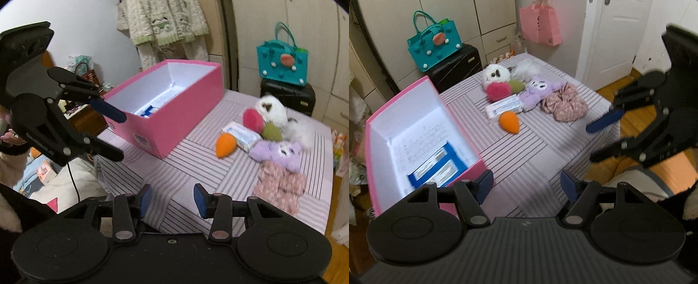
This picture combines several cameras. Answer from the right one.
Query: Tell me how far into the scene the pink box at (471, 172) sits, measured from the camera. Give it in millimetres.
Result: Approximately 196 mm
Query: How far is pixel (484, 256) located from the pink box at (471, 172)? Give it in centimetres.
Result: Approximately 16.8 cm
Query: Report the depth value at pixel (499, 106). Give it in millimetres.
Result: Approximately 367 mm
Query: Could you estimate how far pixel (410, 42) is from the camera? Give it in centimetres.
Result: Approximately 62.6 cm
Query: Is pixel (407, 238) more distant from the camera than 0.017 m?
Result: Yes
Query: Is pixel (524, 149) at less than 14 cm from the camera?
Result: No
